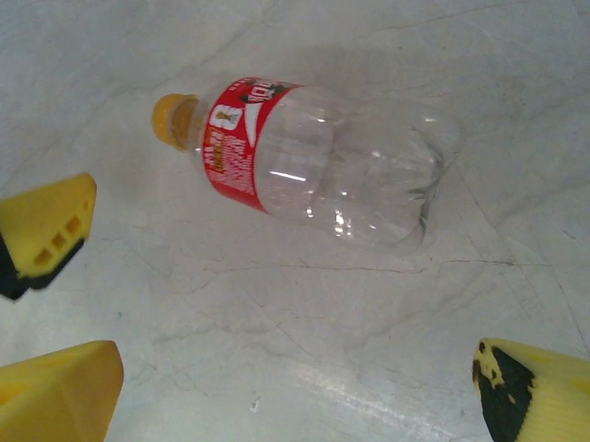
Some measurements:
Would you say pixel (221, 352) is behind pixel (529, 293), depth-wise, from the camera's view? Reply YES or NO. YES.
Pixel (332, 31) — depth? Roughly 19.5 cm.
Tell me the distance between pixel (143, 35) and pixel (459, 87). Roughly 23.7 cm.
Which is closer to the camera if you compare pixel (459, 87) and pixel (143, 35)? Pixel (459, 87).
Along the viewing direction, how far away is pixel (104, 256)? Roughly 29.6 cm.
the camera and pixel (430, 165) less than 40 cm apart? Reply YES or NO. YES.
